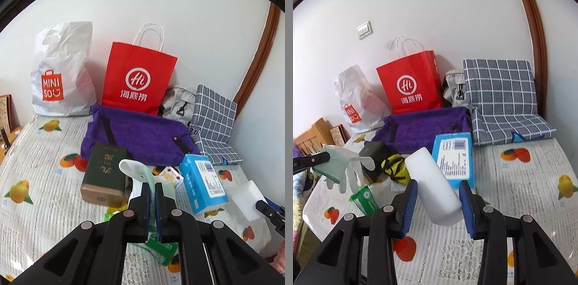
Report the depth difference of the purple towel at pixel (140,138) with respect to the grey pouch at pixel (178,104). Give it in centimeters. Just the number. -9.4
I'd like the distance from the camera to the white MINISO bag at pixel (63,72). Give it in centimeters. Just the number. 29.5
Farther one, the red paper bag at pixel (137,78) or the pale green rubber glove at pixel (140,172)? red paper bag
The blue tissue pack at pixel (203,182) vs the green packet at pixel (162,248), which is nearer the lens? green packet
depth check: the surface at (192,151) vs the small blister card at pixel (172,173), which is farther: surface at (192,151)
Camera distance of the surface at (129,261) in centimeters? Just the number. 17.3
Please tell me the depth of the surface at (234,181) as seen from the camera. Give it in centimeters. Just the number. 41.4
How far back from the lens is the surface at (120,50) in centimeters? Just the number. 36.0
